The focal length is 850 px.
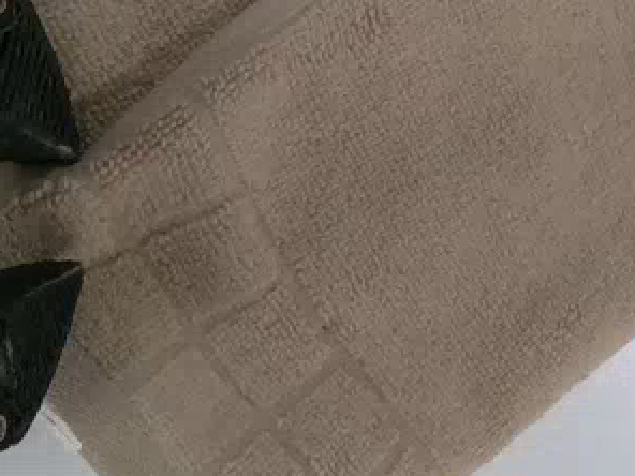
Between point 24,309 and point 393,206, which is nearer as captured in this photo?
point 24,309

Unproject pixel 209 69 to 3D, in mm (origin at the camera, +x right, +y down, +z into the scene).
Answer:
(-26, -41, 204)

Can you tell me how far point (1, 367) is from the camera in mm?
148

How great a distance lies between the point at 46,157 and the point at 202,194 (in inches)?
1.48

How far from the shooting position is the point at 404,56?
0.725 feet

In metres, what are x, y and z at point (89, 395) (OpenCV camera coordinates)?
(-0.055, 0.038, 0.208)

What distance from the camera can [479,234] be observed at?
23.8 centimetres

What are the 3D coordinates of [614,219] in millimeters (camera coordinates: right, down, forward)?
(90, -6, 251)

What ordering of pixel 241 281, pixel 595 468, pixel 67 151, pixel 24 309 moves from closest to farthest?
pixel 24 309 < pixel 67 151 < pixel 241 281 < pixel 595 468

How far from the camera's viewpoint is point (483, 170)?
0.235 meters

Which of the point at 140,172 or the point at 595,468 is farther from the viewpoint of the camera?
the point at 595,468

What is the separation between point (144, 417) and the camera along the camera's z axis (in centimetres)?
21.1

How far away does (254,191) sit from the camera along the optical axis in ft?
0.698

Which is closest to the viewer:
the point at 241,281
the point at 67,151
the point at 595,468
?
the point at 67,151

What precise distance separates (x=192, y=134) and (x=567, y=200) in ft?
0.369

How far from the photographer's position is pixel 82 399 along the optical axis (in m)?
0.208

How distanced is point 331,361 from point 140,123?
0.080 metres

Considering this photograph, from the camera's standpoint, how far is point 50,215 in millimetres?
196

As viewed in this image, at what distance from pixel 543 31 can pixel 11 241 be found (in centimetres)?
14.9

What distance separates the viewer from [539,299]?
24.7 cm

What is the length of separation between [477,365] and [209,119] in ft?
0.343

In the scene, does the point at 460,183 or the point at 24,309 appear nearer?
the point at 24,309

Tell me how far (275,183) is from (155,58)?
0.042m
